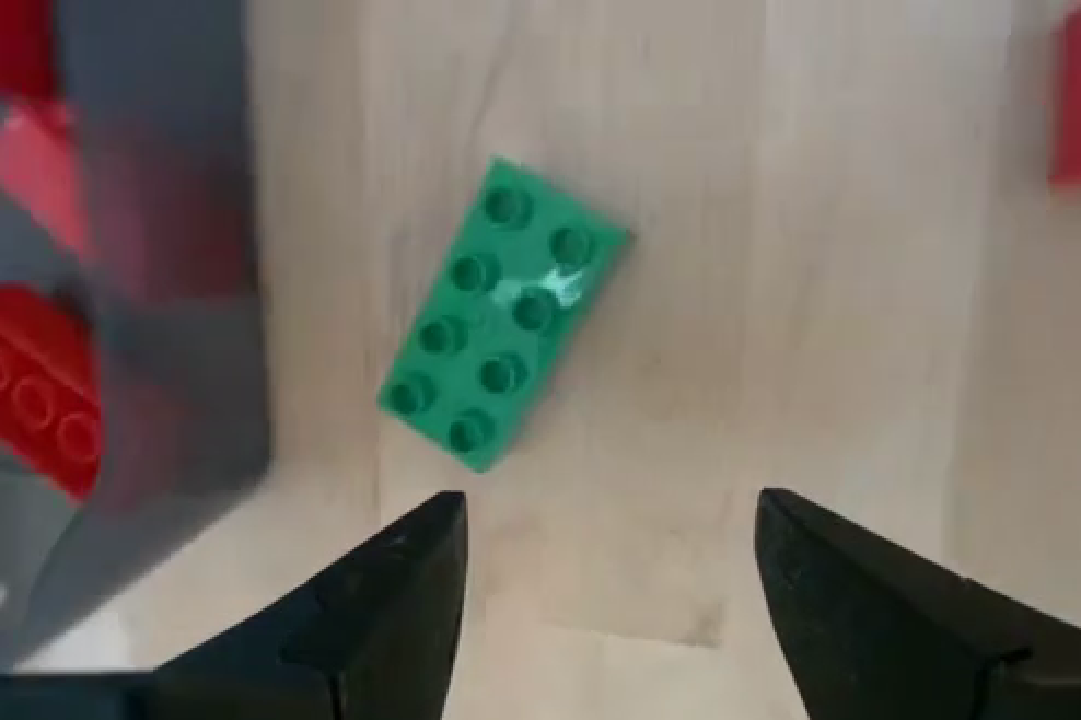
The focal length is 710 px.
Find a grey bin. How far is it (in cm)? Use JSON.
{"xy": [141, 329], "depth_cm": 14.5}
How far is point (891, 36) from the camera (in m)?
0.136
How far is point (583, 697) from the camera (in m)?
0.187
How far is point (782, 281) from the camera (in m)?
0.152
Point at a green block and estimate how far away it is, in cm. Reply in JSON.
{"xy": [506, 314], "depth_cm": 14.8}
